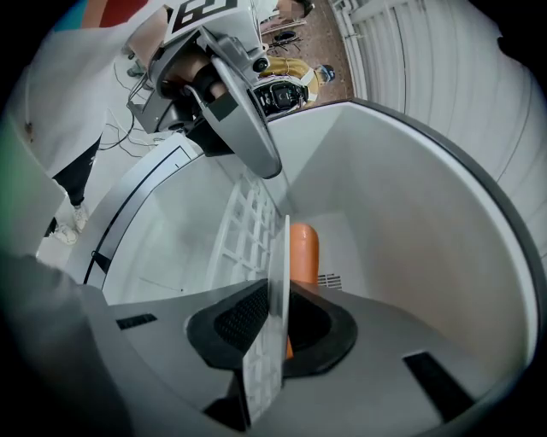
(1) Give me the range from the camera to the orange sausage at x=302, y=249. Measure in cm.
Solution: roughly 12.8 cm
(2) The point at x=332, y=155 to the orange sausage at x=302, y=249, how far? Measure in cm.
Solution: roughly 13.8 cm
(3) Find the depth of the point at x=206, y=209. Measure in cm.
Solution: roughly 24.9 cm
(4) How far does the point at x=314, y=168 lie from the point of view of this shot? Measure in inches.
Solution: roughly 7.3 in
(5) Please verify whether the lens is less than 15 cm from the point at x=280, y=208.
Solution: no
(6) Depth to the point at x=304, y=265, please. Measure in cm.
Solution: roughly 12.3 cm
